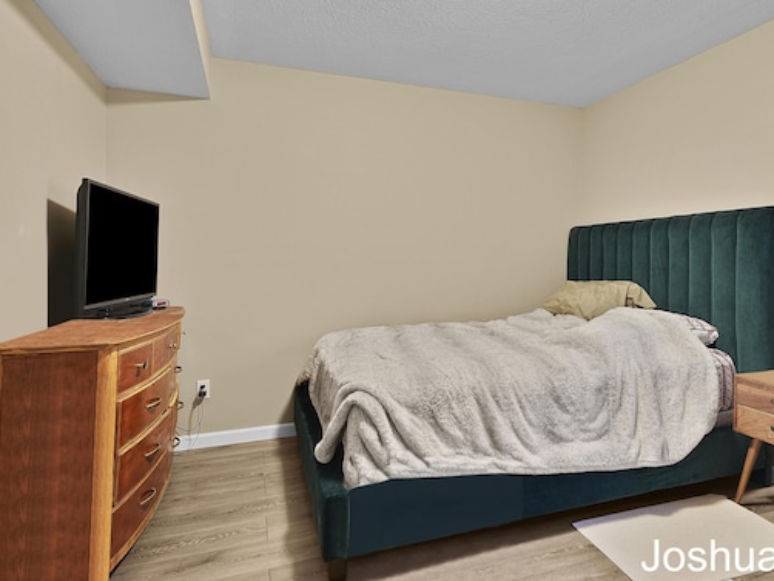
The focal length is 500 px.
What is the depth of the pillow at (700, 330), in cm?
272.9
